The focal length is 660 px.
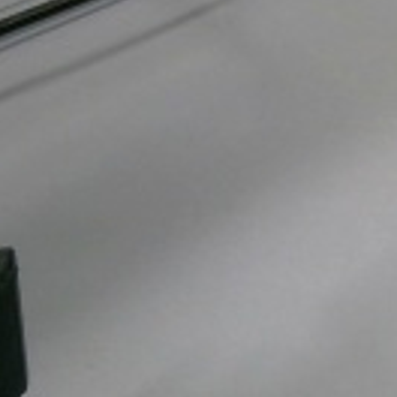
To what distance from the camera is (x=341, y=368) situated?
0.138 m

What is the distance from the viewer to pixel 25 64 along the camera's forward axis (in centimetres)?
20.4

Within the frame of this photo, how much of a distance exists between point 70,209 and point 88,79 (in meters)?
0.051

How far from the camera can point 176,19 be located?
220 mm

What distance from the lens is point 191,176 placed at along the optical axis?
0.571 ft

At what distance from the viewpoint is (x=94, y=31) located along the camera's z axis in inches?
8.46

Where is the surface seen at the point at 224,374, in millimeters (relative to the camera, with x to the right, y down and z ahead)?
(5, 37, 136)

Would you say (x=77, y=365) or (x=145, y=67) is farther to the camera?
(x=145, y=67)

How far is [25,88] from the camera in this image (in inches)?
7.72

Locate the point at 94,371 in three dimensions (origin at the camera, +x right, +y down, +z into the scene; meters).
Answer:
(-0.022, 0.037, 0.137)

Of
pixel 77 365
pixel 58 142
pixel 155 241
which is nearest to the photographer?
pixel 77 365

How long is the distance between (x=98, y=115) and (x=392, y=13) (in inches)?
4.29

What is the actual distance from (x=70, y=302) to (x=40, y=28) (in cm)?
10.6

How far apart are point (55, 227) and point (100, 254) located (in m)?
0.014

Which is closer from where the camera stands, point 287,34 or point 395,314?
point 395,314

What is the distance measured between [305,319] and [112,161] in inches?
2.67

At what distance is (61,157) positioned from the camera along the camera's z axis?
0.178 m

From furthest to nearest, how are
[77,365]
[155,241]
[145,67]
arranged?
[145,67]
[155,241]
[77,365]

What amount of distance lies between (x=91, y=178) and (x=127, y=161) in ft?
0.036

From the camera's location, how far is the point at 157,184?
0.172 meters

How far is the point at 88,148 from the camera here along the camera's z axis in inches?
7.10

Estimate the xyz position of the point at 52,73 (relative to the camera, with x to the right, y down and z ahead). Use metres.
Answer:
(-0.044, -0.037, 0.201)

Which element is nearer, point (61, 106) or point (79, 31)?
point (61, 106)
